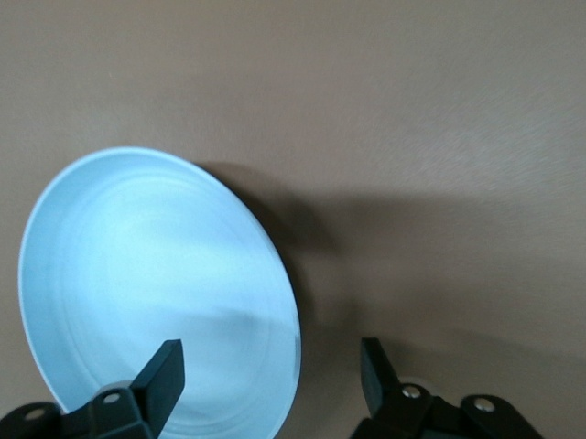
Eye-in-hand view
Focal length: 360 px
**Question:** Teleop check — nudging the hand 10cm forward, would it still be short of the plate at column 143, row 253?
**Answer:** nope

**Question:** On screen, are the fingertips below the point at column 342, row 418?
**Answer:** nope

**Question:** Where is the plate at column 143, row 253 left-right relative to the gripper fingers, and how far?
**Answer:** 9.0cm to the left

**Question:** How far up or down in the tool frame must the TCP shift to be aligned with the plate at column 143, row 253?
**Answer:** 2.9cm up

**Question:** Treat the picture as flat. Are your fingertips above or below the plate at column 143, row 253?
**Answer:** below

